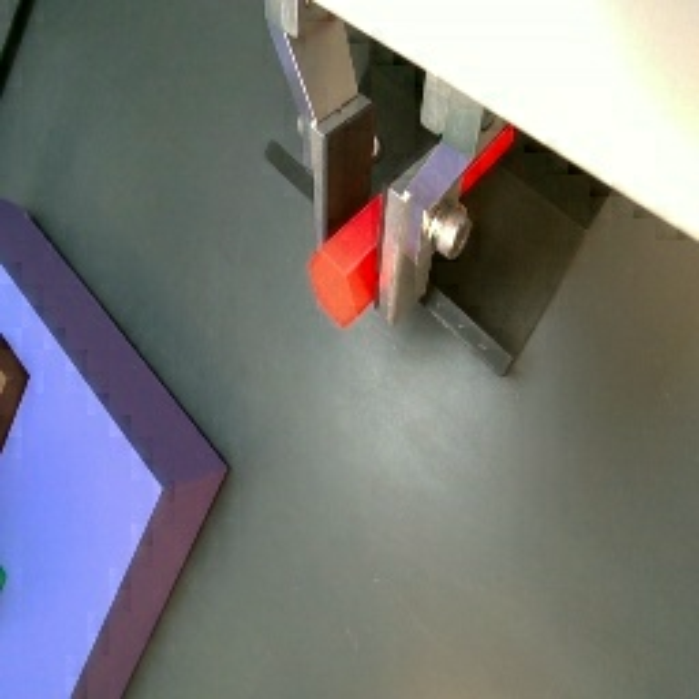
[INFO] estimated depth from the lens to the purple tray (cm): 20.5
